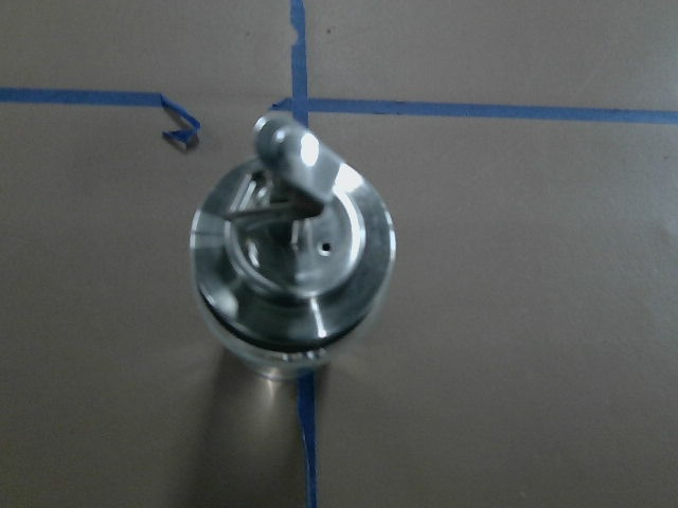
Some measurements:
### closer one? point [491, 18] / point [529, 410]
Point [529, 410]

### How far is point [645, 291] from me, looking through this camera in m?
Around 0.321 m

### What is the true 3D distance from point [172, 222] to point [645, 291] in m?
Around 0.304 m

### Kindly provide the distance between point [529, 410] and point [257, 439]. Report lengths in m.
Around 0.158 m

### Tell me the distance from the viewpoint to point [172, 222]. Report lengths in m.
Around 0.286 m

